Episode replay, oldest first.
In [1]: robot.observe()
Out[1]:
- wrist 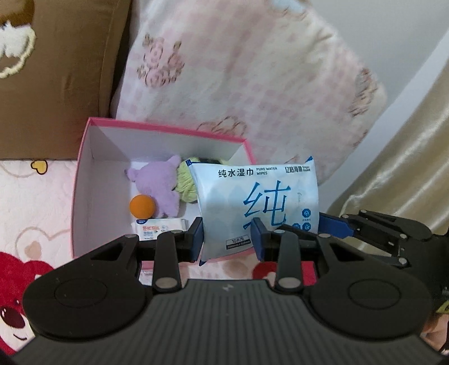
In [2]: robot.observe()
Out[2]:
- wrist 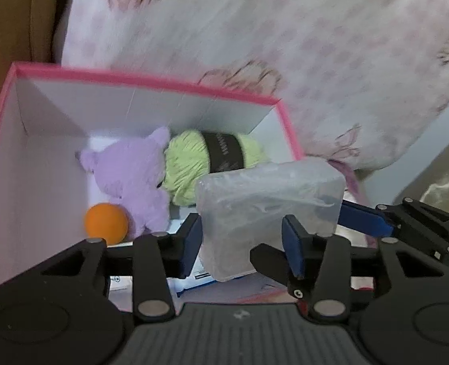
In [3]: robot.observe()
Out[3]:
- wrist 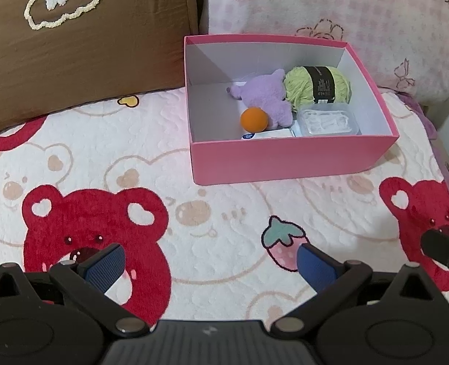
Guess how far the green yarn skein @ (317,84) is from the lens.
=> Around 396 millimeters.
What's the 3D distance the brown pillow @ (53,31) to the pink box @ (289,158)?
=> Around 400 millimeters.
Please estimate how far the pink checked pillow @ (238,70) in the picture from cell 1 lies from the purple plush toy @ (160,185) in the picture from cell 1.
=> Around 225 millimeters.
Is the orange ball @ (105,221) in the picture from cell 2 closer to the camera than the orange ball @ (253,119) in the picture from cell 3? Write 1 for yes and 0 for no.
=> 1
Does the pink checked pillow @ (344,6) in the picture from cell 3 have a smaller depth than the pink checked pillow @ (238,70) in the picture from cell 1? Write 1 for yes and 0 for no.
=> 0
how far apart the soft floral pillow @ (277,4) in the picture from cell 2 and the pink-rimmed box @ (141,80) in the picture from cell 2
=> Around 145 millimeters.
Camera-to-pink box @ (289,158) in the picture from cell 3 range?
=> Around 338 millimeters.
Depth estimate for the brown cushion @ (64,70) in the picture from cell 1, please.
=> Around 190 millimeters.
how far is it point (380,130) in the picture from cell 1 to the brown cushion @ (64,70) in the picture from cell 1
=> Around 995 millimeters.
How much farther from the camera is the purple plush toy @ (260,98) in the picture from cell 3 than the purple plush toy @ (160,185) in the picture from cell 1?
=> 78 millimeters.
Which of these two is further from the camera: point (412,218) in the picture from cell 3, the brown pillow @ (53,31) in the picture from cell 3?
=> Point (412,218) in the picture from cell 3.
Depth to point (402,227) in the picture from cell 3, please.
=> Around 363 millimeters.
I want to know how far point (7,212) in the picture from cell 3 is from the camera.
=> Around 345 millimeters.
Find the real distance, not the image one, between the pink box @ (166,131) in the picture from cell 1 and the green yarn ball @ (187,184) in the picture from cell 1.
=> Around 95 millimeters.
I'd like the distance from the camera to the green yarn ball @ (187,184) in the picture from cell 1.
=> Around 347 millimeters.
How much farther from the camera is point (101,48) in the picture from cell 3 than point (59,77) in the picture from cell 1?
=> 161 millimeters.
